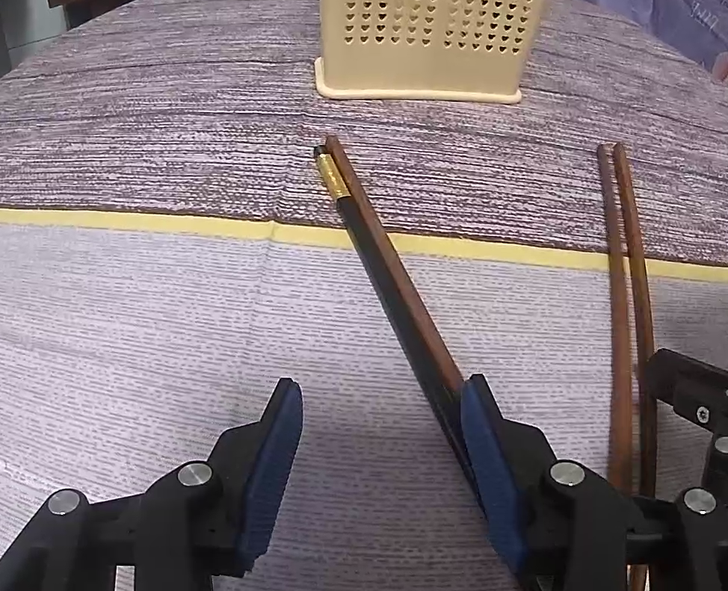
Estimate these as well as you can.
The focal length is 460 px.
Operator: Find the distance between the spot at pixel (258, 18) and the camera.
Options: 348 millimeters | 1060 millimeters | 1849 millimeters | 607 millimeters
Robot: 348 millimeters
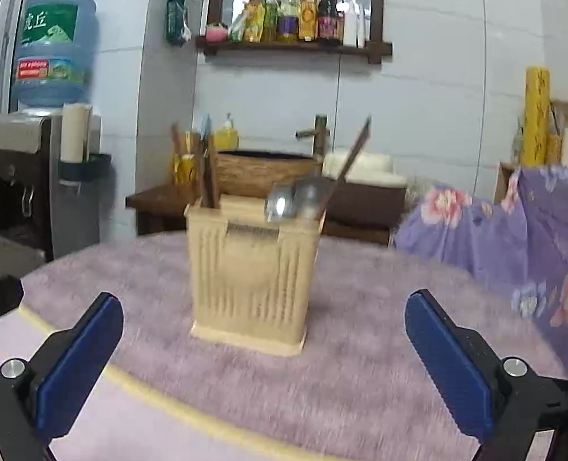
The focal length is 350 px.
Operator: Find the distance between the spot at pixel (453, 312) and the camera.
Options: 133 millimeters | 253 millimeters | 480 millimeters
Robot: 480 millimeters
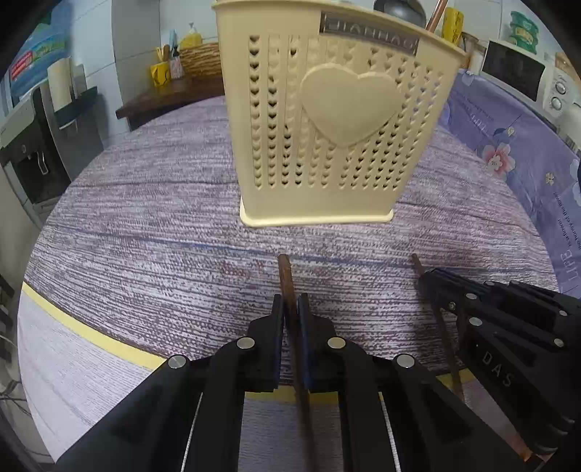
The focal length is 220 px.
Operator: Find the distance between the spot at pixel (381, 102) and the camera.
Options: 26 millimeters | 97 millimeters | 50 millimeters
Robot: 97 millimeters
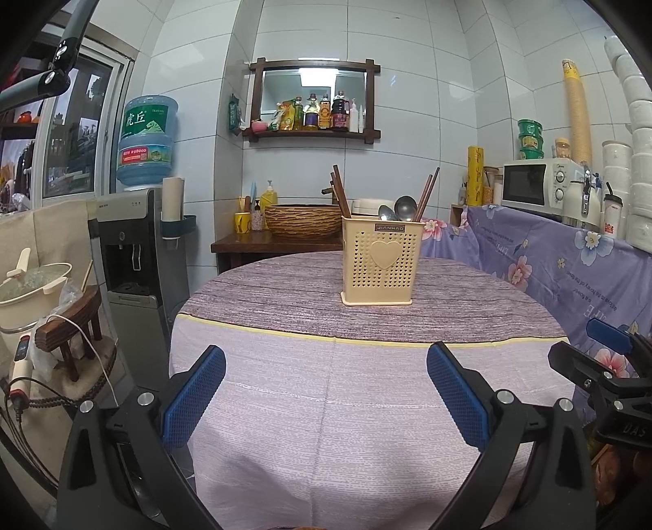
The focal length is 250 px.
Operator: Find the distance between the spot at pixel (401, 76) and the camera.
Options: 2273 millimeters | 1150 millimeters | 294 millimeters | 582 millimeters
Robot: 1150 millimeters
